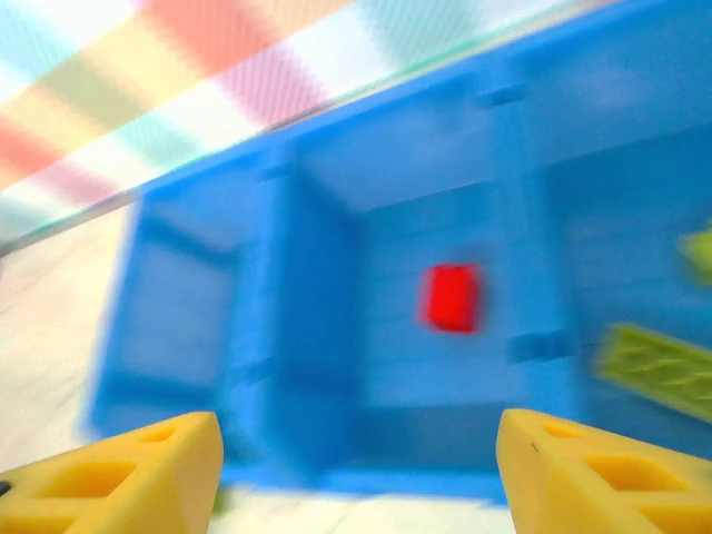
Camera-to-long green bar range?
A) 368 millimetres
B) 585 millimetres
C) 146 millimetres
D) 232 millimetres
D
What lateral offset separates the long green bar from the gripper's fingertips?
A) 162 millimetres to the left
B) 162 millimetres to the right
B
